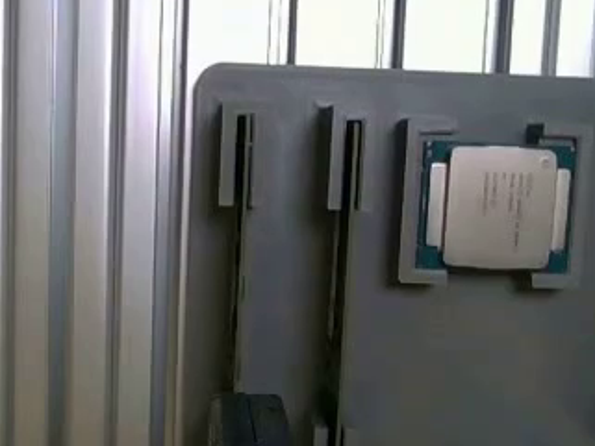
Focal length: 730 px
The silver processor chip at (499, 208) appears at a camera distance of 25.1 centimeters.
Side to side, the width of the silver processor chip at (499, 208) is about 3.8 centimeters.
